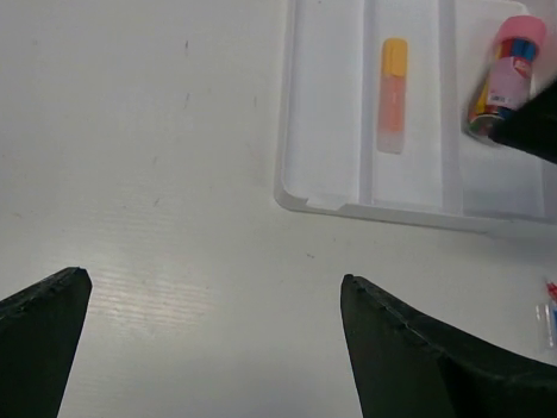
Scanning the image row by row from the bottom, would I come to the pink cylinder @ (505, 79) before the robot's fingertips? no
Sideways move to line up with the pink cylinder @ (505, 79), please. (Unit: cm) right 25.3
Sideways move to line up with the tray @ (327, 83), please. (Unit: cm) right 9.7
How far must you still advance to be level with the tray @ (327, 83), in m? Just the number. 0.316
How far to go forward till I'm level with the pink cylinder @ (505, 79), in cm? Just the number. 29.4
